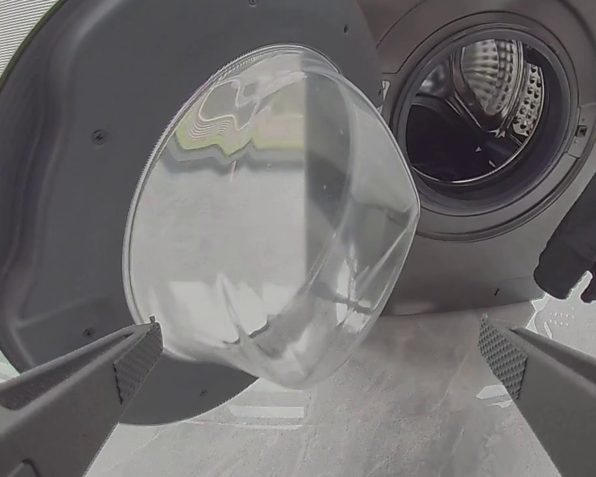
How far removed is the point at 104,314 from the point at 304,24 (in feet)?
0.81

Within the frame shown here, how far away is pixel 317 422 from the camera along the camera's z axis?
2.006 ft

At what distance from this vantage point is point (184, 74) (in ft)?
0.56

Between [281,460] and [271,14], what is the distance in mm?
650

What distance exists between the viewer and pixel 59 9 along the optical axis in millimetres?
119

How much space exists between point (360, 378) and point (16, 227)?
2.146ft

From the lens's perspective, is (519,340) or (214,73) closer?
(519,340)

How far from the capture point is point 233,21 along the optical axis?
177mm

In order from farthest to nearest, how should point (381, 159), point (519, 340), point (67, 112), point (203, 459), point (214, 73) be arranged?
point (203, 459)
point (381, 159)
point (214, 73)
point (67, 112)
point (519, 340)

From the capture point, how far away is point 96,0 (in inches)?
4.86

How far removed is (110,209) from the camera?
0.570 feet

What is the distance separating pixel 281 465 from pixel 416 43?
0.70m

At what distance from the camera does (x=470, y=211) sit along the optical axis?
57.8cm

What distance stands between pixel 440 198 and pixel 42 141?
22.25 inches

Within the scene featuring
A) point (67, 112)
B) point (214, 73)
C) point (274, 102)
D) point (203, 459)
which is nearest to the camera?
point (67, 112)

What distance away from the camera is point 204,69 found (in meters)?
0.18

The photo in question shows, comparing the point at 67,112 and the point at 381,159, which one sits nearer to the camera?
the point at 67,112

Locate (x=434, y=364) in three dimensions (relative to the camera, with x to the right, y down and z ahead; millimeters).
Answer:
(276, 272, 682)

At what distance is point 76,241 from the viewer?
164mm

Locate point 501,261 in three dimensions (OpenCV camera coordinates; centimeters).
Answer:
(42.8, 6.6, 66.5)

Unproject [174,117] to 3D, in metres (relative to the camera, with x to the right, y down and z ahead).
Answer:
(-0.071, -0.066, 0.180)

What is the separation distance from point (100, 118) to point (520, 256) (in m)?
0.77

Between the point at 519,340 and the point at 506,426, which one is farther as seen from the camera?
the point at 506,426
